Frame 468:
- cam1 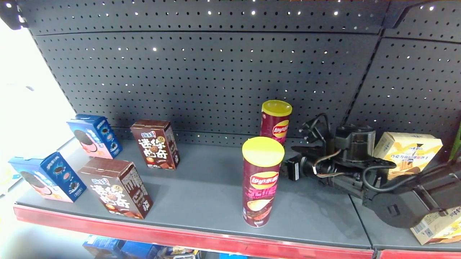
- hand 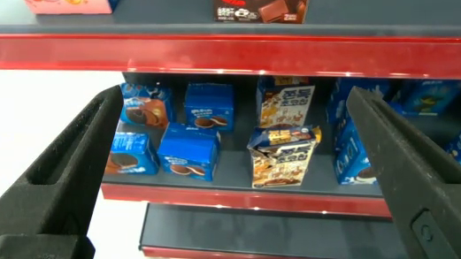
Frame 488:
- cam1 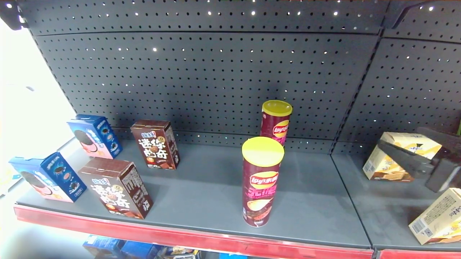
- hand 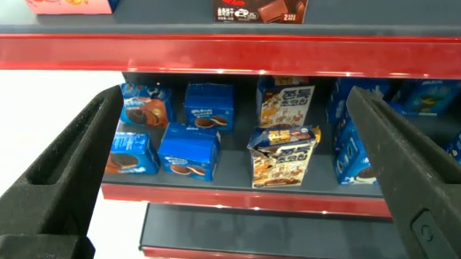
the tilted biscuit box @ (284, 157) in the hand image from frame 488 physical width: 10.8 cm.
